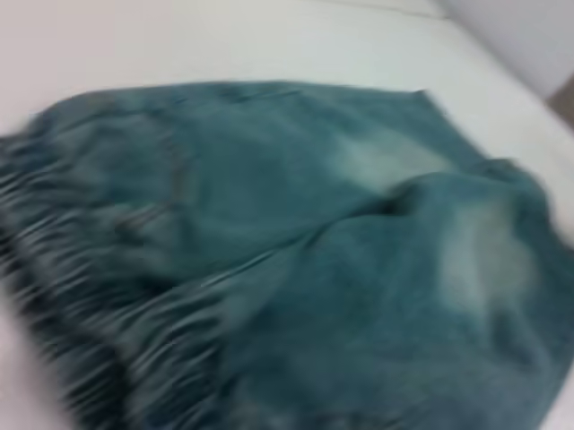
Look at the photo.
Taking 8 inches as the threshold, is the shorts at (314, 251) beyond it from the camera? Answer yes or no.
Yes.
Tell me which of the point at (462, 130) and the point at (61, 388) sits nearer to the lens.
The point at (61, 388).
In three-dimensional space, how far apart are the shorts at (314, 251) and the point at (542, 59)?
28.4 inches.
